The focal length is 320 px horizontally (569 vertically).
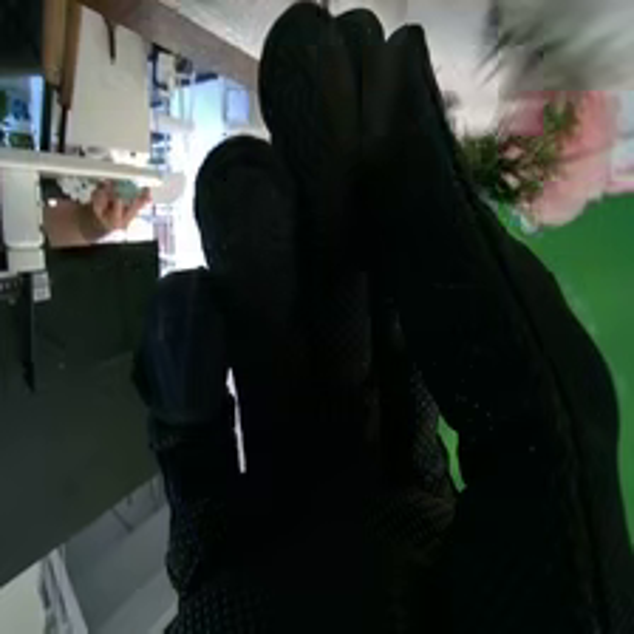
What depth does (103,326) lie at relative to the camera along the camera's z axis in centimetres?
75.6

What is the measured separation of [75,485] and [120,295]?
0.261 m

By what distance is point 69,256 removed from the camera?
2.287ft

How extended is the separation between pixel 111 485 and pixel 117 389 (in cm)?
13.3

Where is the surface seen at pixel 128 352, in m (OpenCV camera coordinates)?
(-0.485, 0.054, 0.805)

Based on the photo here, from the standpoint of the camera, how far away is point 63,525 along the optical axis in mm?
700

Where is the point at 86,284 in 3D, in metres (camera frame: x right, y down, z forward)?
(-0.535, -0.039, 0.725)

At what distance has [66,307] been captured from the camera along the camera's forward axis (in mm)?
693

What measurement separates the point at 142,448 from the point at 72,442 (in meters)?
0.163

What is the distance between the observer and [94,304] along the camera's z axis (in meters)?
0.739

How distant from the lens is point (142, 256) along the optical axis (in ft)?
2.742

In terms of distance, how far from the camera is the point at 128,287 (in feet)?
2.637

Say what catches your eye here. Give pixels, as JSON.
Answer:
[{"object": "green frond", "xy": [516, 162]}]

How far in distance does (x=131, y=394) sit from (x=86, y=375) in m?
0.108

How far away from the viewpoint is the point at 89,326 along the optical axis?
730 millimetres
